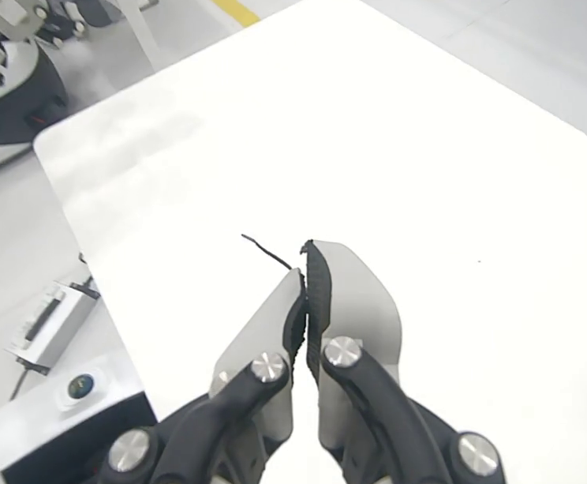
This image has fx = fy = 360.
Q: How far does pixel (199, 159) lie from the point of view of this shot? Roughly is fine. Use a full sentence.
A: Relative to the camera, pixel (199, 159) sits at a depth of 502 millimeters.
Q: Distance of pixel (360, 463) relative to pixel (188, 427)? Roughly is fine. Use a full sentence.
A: The estimated distance from pixel (360, 463) to pixel (188, 427) is 41 millimeters.
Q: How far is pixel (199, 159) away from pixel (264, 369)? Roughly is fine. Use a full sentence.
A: Taking depth into account, pixel (199, 159) and pixel (264, 369) are 457 millimeters apart.
